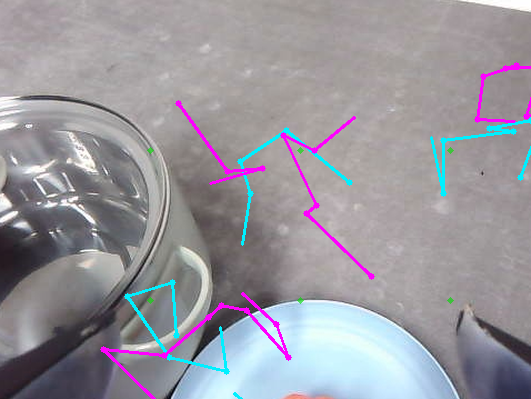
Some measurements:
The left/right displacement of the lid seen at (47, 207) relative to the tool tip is 0.196 m left.
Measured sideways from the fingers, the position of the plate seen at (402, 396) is 0.080 m right.
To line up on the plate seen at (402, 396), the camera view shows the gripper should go down.
